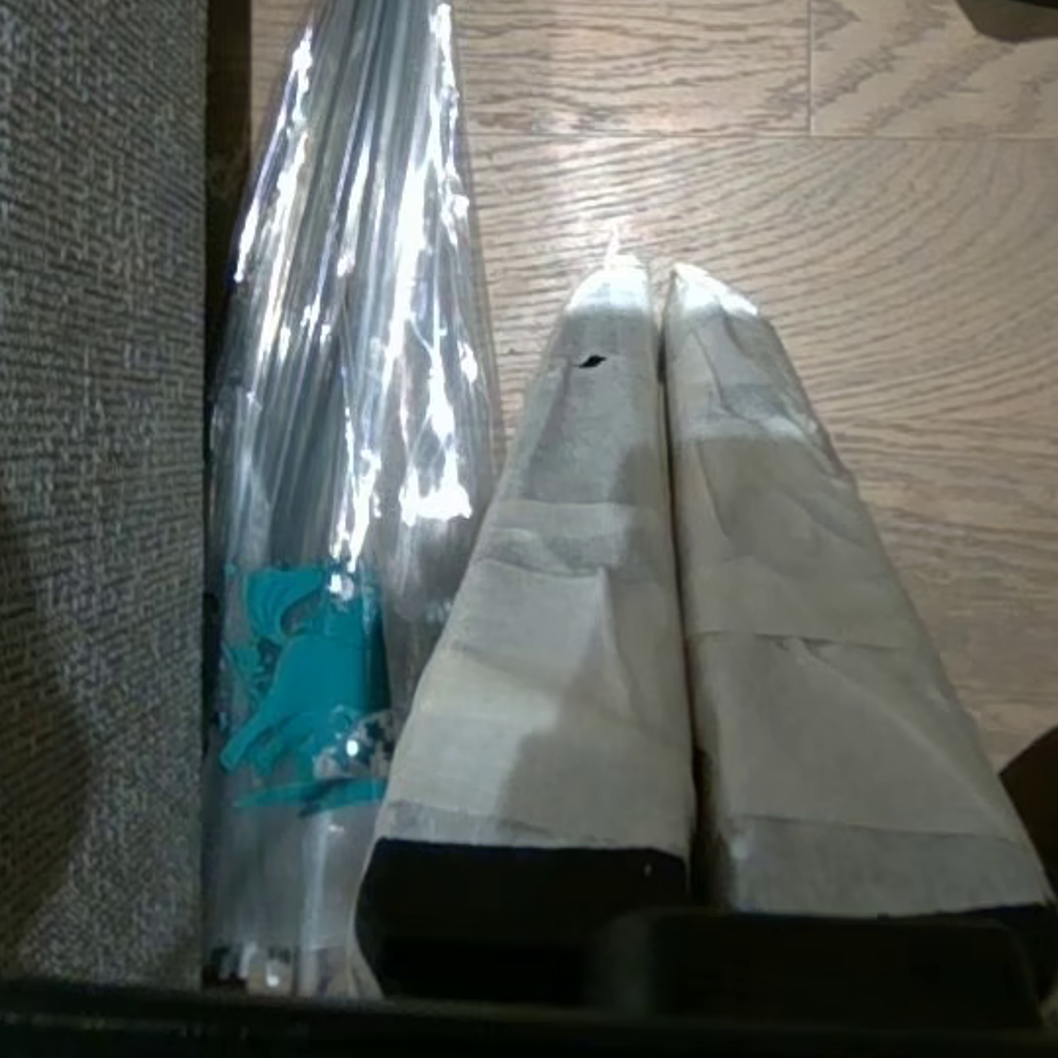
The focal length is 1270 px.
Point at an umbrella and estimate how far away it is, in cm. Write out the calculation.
Pixel: (352, 407)
Endpoints: (230, 317), (485, 321)
Size in pixels = √((485 − 230)² + (321 − 317)²) = 255 px
Actual size ≈ 11.2 cm
Depth = focal length × actual size / size in pixels = 1270 × 11.2 / 255 = 55.8 cm
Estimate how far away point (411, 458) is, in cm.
53.4
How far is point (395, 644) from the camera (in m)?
0.504
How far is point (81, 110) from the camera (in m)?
0.350
